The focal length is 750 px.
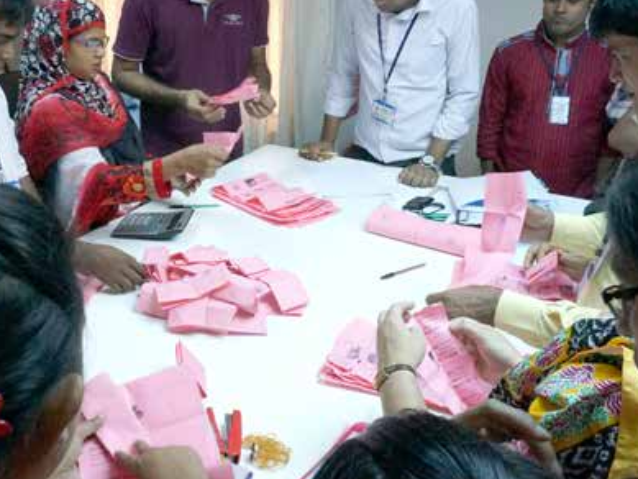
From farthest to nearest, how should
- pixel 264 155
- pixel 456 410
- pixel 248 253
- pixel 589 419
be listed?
pixel 264 155 → pixel 248 253 → pixel 456 410 → pixel 589 419

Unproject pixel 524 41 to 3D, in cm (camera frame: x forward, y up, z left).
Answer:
(325, 84, -86)

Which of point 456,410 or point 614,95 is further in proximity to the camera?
point 614,95

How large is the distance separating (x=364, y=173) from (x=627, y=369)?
1.83 metres

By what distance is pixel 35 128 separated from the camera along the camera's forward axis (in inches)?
84.8

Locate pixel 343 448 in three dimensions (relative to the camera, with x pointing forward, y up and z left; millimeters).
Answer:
(750, -205, -22)

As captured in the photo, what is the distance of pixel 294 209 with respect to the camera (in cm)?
238

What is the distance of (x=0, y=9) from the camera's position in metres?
1.71

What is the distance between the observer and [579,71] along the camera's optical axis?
3181 millimetres

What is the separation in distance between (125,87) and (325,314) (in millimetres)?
1631

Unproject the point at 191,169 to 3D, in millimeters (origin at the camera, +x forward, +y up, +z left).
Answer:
(2285, 217, 398)

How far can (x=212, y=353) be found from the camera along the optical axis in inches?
63.5

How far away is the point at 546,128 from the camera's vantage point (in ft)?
10.7

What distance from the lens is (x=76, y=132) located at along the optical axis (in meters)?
2.18

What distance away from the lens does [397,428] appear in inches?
29.7

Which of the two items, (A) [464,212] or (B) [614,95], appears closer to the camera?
(A) [464,212]

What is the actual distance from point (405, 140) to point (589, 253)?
131 centimetres

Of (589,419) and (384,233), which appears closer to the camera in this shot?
(589,419)

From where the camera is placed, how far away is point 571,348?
48.5 inches

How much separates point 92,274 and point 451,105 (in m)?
1.90

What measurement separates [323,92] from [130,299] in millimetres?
3243

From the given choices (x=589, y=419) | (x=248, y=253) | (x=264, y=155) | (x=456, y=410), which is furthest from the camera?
(x=264, y=155)

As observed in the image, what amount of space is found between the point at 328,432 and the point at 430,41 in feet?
7.01
